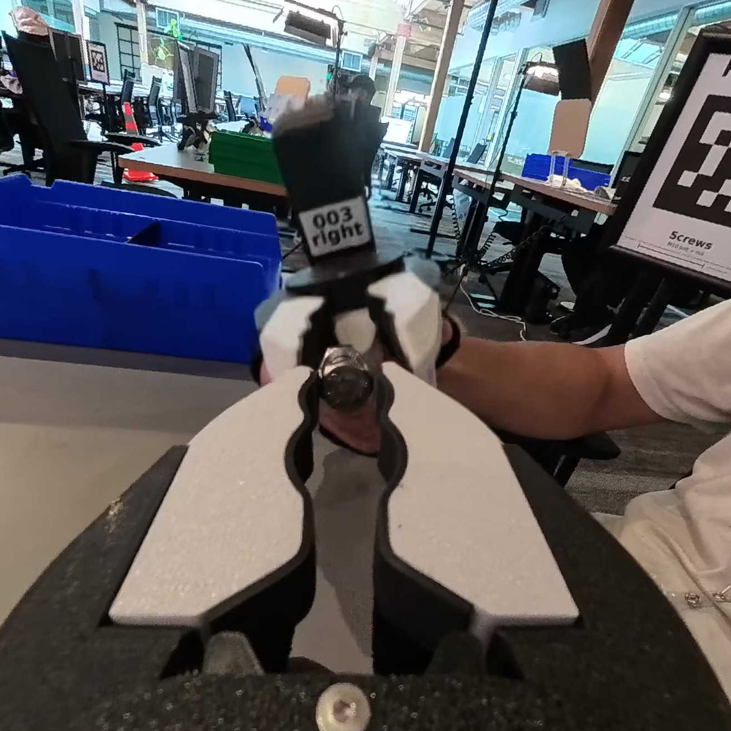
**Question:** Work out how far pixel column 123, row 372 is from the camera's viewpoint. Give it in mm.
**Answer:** Pixel column 123, row 372 sits about 378 millimetres away.

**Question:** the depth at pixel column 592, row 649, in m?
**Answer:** Around 0.056 metres.

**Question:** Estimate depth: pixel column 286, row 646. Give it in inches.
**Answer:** 7.7 inches, roughly.

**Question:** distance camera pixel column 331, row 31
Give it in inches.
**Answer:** Looks like 95.2 inches.

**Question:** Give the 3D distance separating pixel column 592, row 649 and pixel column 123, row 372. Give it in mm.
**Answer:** approx 402 millimetres

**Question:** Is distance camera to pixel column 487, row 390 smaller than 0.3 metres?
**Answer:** no

